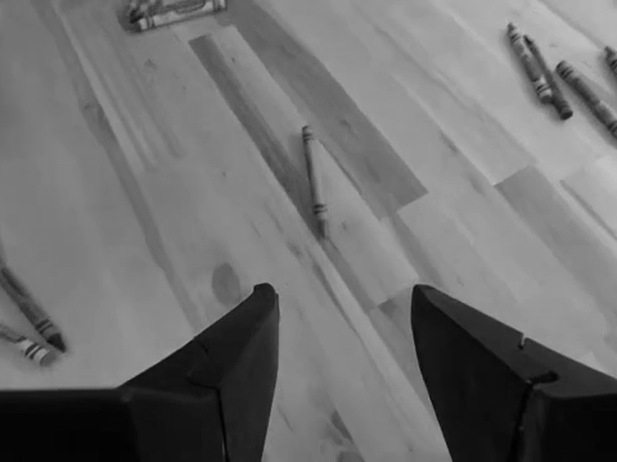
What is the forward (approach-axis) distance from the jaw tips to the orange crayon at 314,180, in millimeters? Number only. 191
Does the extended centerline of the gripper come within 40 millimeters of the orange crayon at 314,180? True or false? True.
